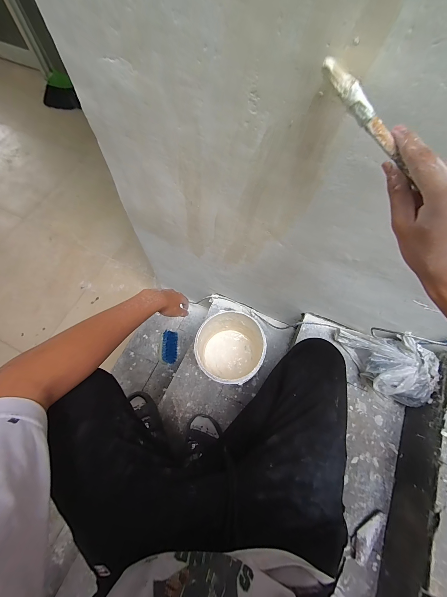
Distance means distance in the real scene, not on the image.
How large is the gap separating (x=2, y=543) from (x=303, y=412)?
0.426 meters

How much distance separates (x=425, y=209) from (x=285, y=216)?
0.253 meters

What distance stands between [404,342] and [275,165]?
0.509 m

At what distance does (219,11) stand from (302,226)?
0.967ft

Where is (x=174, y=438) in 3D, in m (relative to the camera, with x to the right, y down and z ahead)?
(-0.144, 0.411, 0.726)

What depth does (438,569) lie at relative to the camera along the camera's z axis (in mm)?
419

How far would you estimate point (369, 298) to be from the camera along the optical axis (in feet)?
1.763

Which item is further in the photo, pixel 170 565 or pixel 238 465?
pixel 238 465

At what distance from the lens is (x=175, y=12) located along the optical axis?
27.3 centimetres

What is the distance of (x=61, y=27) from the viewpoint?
0.346 m

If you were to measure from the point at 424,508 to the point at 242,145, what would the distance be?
0.733m

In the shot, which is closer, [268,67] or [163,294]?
[268,67]

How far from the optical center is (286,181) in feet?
1.277

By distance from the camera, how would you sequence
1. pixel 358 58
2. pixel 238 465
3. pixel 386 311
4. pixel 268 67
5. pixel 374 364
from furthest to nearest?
pixel 374 364 → pixel 386 311 → pixel 238 465 → pixel 268 67 → pixel 358 58

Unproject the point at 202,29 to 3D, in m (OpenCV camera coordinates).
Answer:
(-0.024, -0.300, 0.276)

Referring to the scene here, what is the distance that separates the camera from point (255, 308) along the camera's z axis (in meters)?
0.840

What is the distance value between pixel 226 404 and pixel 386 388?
1.408ft

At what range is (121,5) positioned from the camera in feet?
0.951

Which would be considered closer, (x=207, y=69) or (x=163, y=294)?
(x=207, y=69)

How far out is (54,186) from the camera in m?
1.696

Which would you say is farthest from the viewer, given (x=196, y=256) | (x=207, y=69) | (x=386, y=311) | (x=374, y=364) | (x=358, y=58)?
(x=196, y=256)

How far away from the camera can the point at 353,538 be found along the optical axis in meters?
0.527

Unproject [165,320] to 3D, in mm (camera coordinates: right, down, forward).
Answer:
(-247, 94, 1056)
